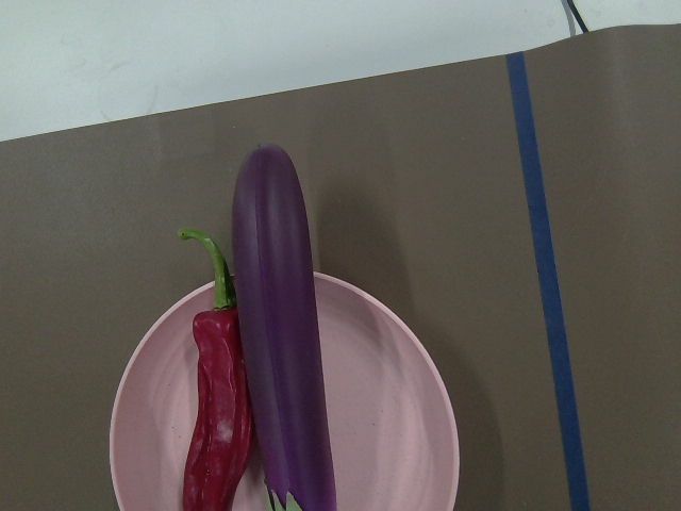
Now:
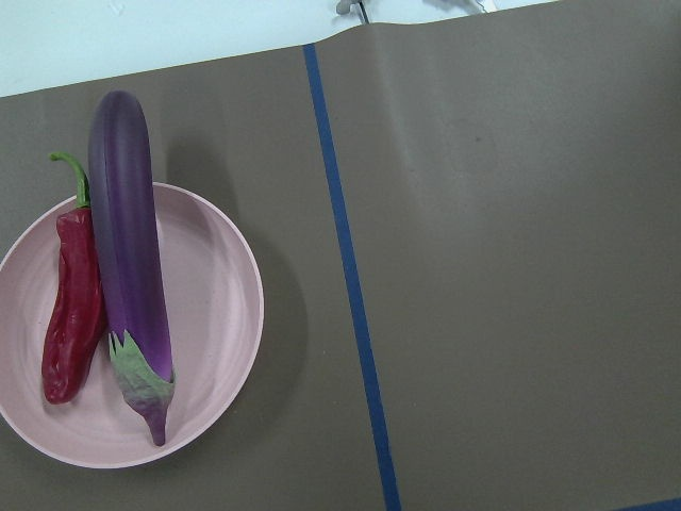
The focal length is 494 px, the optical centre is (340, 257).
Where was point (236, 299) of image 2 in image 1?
[412, 426]
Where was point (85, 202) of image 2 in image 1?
[227, 301]
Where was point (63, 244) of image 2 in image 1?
[202, 353]
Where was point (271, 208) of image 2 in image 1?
[457, 298]
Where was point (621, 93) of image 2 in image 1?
out of view
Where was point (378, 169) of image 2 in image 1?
[612, 254]
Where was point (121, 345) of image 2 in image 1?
[283, 507]
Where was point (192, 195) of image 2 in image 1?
[361, 292]
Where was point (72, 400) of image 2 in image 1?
out of view
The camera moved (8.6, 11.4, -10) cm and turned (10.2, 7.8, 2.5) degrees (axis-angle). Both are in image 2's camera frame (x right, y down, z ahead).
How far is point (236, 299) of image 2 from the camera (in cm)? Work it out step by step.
Same point in image 1: (412, 426)
Lens distortion: small
Corrected for the turn = (412, 426) rotated by (-10.2, -7.8, -2.5) degrees = (357, 527)
Disparity in y = 527 - 299 = 228 px
Pixels from centre = 527 - 257 = 270 px
Depth = (focal length * move down - pixels from centre * move ahead) / disparity = (494 * 11.4 - 270 * (-10)) / 228 = (5631.6 - (-2700)) / 228 = 8331.6 / 228 = 36.5 cm
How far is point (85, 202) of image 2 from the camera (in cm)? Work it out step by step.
Same point in image 1: (227, 301)
Lens distortion: small
Corrected for the turn = (227, 301) rotated by (-10.2, -7.8, -2.5) degrees = (152, 403)
Disparity in y = 403 - 202 = 201 px
Pixels from centre = 403 - 257 = 146 px
Depth = (focal length * move down - pixels from centre * move ahead) / disparity = (494 * 11.4 - 146 * (-10)) / 201 = (5631.6 - (-1460)) / 201 = 7091.6 / 201 = 35.3 cm
